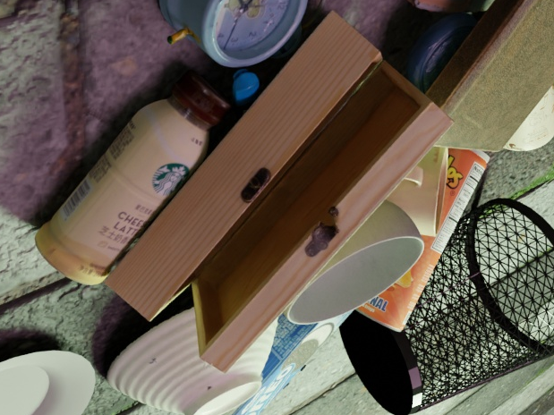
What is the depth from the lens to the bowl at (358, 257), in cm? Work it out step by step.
Edges: (404, 210), (297, 324)
Physical size parallel to the image plane ≈ 13.3 cm
Size in pixels = √((404 − 297)² + (324 − 210)²) = 156 px
Focal length ≈ 820 px
Distance from the camera = focal length × physical size / size in pixels = 820 × 13.3 / 156 = 69.9 cm
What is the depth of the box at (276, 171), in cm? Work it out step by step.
Edges: (379, 51), (143, 317)
Physical size parallel to the image plane ≈ 27.0 cm
Size in pixels = √((379 − 143)² + (317 − 51)²) = 356 px
Distance from the camera = focal length × physical size / size in pixels = 820 × 27.0 / 356 = 62.2 cm
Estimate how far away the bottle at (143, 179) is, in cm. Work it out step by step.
Edges: (210, 87), (58, 271)
Physical size parallel to the image plane ≈ 16.6 cm
Size in pixels = √((210 − 58)² + (271 − 87)²) = 239 px
Distance from the camera = focal length × physical size / size in pixels = 820 × 16.6 / 239 = 57.0 cm
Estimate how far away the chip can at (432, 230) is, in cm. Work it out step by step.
Edges: (459, 148), (368, 318)
Physical size parallel to the image plane ≈ 20.8 cm
Size in pixels = √((459 − 368)² + (318 − 148)²) = 193 px
Distance from the camera = focal length × physical size / size in pixels = 820 × 20.8 / 193 = 88.4 cm
